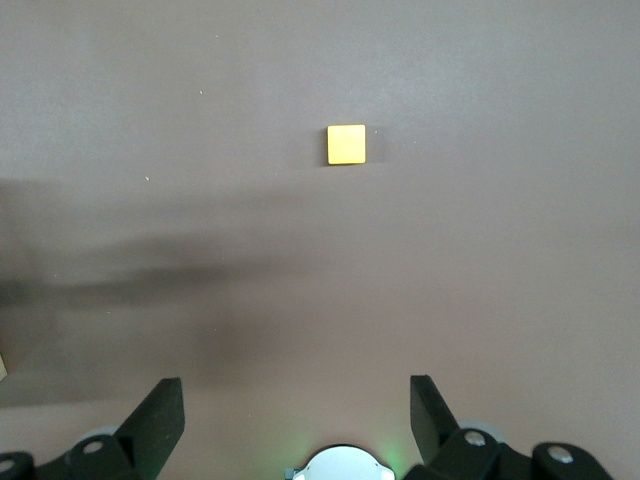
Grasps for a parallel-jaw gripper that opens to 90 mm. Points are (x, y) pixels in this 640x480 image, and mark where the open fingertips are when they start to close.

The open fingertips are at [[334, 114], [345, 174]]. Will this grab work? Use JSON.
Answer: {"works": true}

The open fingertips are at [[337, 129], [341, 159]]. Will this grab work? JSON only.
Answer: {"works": false, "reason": "too_narrow"}

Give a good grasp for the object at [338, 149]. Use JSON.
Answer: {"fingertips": [[321, 144], [370, 144]]}

